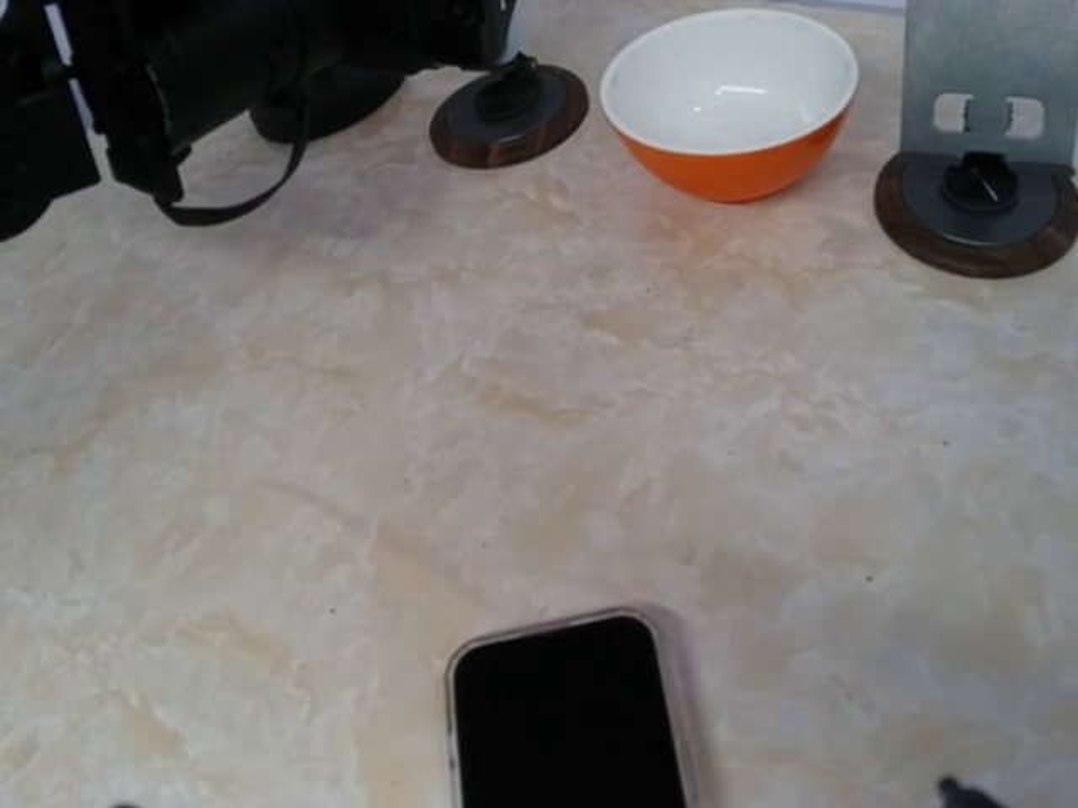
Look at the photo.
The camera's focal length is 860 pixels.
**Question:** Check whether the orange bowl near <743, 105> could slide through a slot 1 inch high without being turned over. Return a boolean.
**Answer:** False

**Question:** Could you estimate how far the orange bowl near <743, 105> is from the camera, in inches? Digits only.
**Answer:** 16.0

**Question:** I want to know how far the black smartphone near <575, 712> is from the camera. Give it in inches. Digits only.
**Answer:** 10.5

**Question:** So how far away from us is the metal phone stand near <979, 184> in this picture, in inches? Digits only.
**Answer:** 13.7

